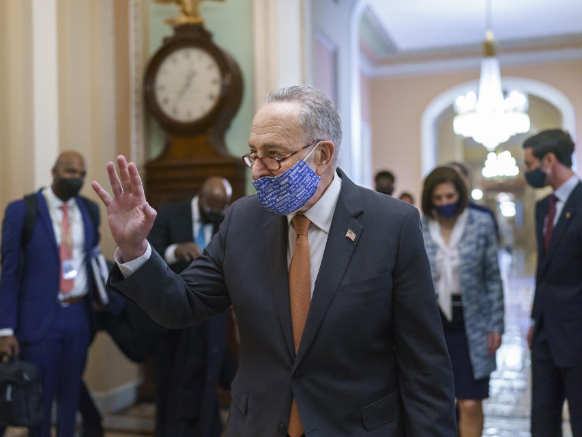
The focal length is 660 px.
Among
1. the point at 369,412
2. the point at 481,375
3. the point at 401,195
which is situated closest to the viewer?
the point at 369,412

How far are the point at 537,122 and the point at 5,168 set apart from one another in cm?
1539

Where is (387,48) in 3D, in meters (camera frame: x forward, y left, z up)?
(12.45, -1.82, 3.23)

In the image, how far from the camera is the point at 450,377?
172 cm

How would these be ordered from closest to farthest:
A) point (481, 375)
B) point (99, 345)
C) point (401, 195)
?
point (481, 375) < point (99, 345) < point (401, 195)

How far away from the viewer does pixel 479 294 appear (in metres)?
3.45

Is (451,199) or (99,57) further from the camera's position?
(99,57)

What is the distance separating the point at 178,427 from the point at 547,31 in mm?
10468

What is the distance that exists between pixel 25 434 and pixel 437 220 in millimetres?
2969

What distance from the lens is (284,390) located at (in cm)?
169

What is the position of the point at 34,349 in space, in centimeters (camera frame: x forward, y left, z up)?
(366, 143, -73)

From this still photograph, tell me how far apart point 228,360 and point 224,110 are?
1.88 meters

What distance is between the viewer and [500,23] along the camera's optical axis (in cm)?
1125

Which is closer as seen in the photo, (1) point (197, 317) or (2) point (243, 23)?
(1) point (197, 317)

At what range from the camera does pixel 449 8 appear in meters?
10.3

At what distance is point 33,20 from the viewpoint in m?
4.37

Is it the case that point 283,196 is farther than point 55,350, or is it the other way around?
point 55,350

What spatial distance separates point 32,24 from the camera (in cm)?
435

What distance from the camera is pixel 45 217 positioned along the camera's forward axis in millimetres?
3718

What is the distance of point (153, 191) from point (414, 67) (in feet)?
29.6

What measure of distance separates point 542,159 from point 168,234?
221 cm

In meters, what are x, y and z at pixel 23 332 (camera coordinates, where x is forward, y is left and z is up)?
(3.65, 1.49, -0.64)

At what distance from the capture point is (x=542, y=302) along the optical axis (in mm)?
3127
